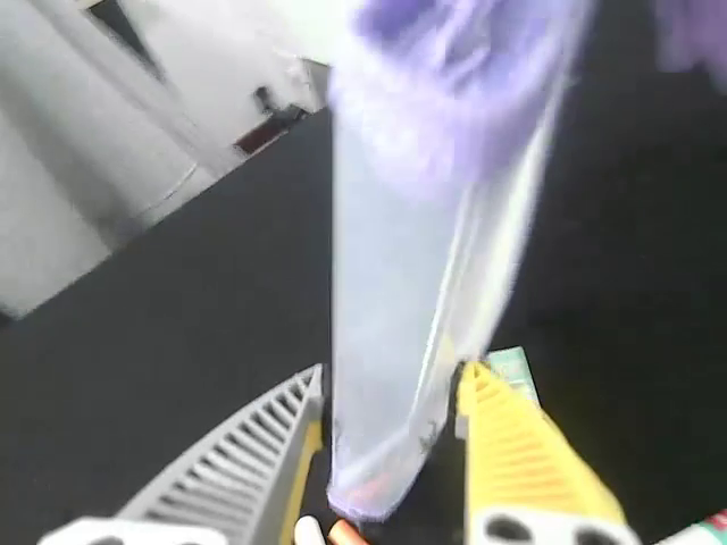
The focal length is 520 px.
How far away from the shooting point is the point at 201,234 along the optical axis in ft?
1.327

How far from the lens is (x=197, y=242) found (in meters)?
0.400

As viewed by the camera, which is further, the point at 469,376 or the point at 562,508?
the point at 469,376

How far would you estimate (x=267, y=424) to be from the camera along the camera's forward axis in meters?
0.105

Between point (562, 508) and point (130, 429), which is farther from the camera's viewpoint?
point (130, 429)

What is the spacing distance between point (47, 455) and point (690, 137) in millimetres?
441

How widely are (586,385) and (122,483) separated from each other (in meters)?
0.253

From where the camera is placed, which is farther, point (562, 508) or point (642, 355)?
point (642, 355)

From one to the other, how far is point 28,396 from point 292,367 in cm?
19.5

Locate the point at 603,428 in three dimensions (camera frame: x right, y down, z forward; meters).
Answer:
(0.113, 0.072, 0.232)

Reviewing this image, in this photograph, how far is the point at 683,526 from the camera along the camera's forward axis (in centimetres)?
20.2

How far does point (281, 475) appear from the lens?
0.307 feet

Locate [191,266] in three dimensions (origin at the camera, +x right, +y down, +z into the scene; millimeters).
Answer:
(-119, 0, 385)

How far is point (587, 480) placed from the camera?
0.088 m

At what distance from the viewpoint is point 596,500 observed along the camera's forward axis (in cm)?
8.3

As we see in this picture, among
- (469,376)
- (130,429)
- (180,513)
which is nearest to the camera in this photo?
(180,513)

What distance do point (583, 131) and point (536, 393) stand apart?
0.630ft

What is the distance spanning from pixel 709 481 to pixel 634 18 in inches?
13.90

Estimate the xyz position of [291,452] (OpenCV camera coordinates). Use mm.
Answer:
(-12, 36, 100)

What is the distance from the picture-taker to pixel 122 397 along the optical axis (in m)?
0.329

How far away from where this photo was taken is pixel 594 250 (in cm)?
29.0

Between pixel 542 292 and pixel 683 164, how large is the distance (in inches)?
4.78

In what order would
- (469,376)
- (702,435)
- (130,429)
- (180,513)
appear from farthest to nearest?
(130,429) > (702,435) > (469,376) > (180,513)
